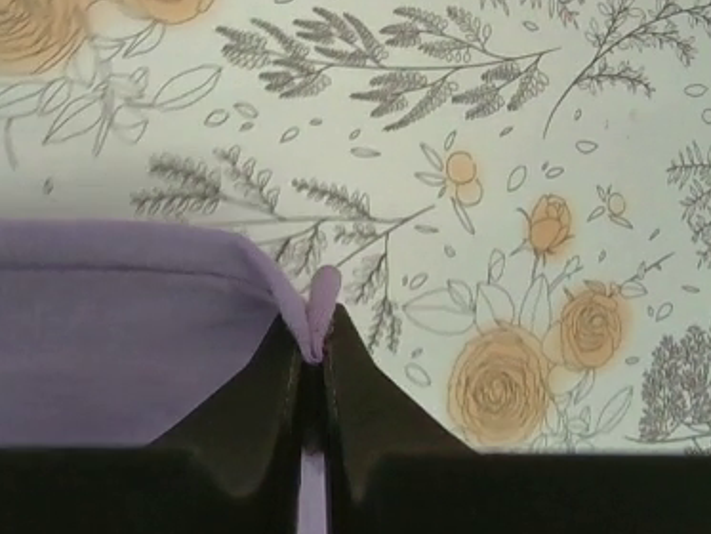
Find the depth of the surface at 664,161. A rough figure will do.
0.27 m
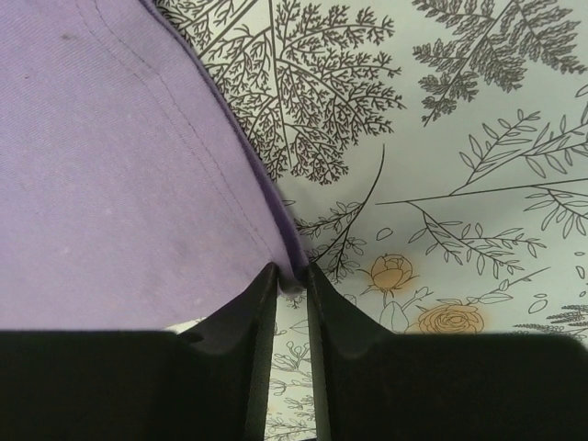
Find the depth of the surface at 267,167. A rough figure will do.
0.13 m
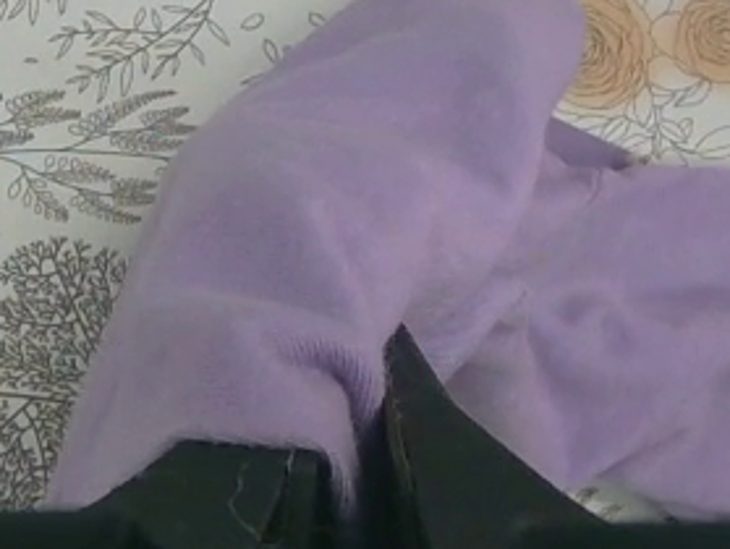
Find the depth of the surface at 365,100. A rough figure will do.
0.18 m
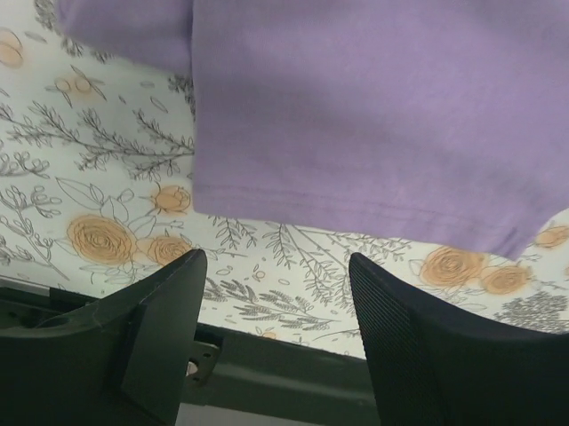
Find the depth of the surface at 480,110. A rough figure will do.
0.16 m
